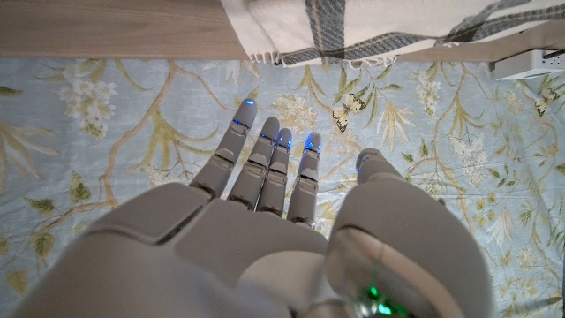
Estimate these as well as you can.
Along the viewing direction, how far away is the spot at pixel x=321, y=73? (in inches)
16.0 inches
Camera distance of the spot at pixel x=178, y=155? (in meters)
0.342 meters
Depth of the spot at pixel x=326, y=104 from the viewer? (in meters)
0.412 meters
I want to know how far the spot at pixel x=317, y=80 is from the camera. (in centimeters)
40.6 centimeters
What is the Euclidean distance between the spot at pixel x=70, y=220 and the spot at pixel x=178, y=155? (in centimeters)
18.0 centimeters
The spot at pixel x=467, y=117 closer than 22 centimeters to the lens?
No
